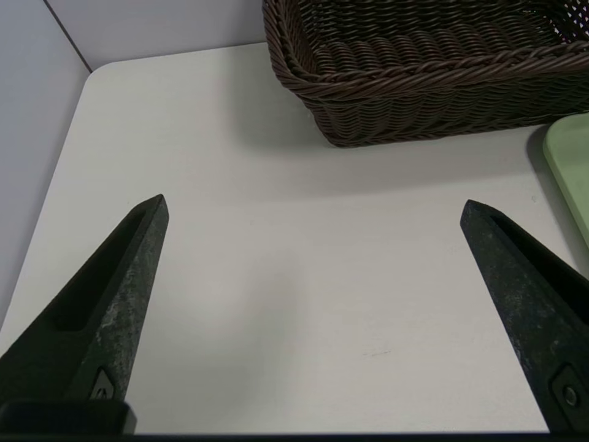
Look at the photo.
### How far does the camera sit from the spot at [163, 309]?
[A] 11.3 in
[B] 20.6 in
[A]

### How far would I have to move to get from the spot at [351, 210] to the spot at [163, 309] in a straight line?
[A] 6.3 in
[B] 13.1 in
[A]

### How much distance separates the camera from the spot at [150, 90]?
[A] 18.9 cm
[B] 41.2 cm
[B]

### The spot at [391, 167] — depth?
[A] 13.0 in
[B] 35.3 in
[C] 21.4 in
[A]

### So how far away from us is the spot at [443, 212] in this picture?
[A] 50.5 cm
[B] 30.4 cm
[B]

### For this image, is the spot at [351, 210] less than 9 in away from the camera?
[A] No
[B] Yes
[A]

